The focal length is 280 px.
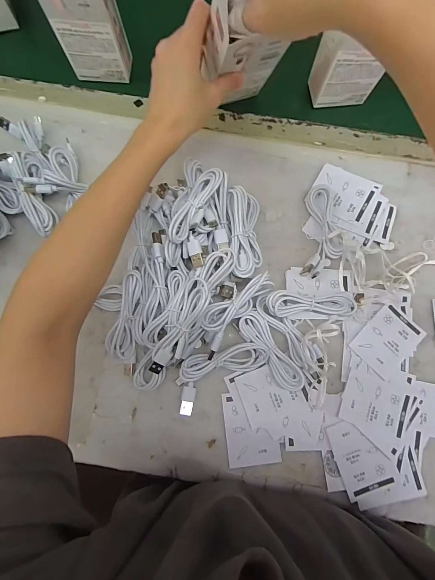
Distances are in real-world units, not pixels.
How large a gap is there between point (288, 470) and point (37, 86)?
0.556 meters

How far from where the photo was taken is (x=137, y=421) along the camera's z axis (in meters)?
0.287

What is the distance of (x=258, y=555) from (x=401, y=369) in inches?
9.44

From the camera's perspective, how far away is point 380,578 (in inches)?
6.63

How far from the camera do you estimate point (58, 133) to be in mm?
342

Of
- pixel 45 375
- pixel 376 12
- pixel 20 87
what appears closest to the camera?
pixel 376 12

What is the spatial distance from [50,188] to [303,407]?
14.13 inches

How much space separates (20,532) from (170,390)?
0.548 ft

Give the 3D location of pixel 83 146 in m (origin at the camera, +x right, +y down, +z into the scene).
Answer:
(-0.165, -0.177, 0.343)

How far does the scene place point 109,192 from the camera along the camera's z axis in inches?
8.75

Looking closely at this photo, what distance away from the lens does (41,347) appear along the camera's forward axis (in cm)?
19.6

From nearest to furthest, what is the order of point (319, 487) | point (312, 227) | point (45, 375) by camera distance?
point (45, 375) < point (319, 487) < point (312, 227)

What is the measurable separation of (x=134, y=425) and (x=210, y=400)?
0.270 ft

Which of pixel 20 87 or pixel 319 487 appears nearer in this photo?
pixel 319 487

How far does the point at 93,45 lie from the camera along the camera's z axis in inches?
12.89

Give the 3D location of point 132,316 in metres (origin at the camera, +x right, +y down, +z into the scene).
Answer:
(-0.088, 0.027, 0.288)

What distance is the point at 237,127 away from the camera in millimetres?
359

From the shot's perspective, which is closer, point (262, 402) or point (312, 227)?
point (262, 402)

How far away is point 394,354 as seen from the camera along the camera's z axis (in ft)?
0.983

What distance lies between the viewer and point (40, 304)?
200 millimetres

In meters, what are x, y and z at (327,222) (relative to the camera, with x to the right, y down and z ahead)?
(0.124, -0.077, 0.314)

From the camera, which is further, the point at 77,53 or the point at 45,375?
the point at 77,53

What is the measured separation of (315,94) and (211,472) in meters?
0.461
